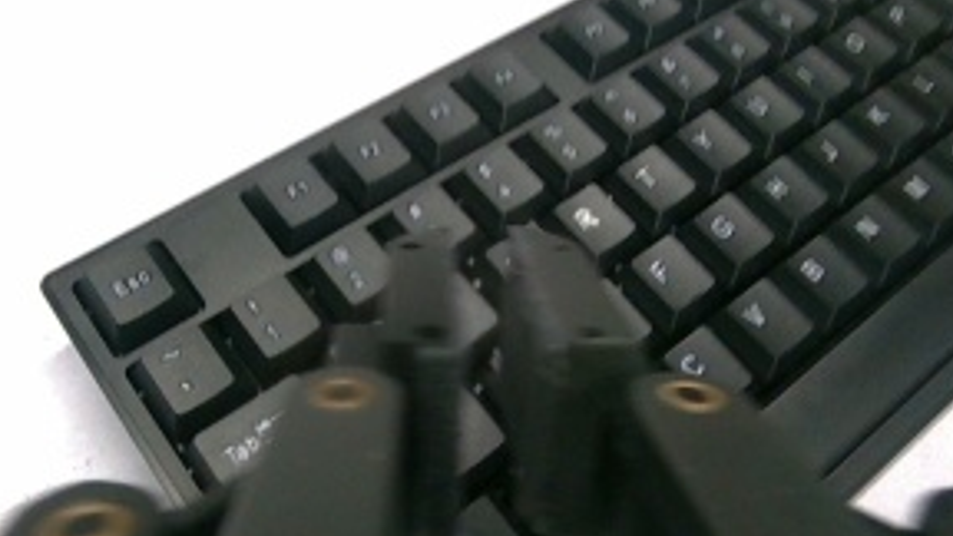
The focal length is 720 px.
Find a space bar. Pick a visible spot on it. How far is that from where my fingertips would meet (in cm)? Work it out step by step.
Where the fingertips would meet: pixel (459, 326), depth: about 10.8 cm
Space bar: pixel (842, 398), depth: about 14.0 cm
Forward = object depth - fingertip depth = 14.0 - 10.8 = 3.2 cm
Right of the fingertips: about 7.7 cm
Down from the fingertips: about 1.3 cm
Distance = sqrt(forward^2 + right^2 + down^2) = sqrt(3.2^2 + 7.7^2 + 1.3^2) = 8.4 cm
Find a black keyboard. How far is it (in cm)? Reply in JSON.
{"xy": [815, 140], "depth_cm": 16.4}
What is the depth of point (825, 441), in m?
0.136
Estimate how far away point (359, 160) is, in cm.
15.2
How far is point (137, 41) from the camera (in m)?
0.190
